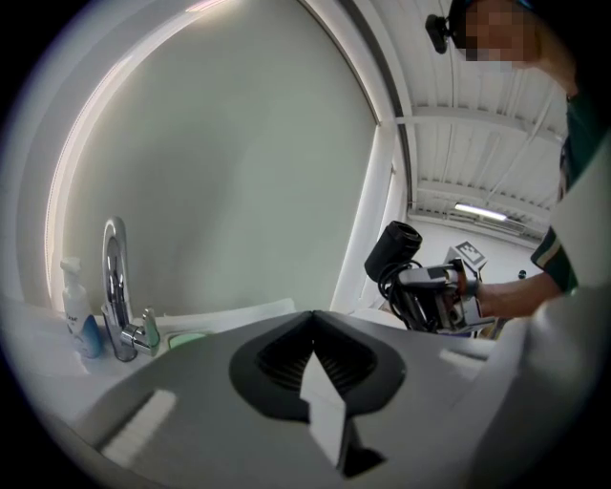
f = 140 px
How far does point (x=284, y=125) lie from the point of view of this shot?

50.2cm

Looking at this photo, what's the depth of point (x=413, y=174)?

207.7cm

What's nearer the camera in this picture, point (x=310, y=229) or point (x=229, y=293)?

point (x=229, y=293)

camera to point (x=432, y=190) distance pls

226.7cm

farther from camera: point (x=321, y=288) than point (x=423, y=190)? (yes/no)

no

